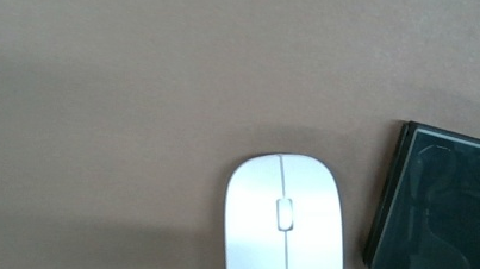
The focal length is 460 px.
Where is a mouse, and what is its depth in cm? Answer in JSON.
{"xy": [285, 268], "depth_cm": 21.4}
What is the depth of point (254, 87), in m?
0.221
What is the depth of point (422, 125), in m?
0.224
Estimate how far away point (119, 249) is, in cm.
23.2
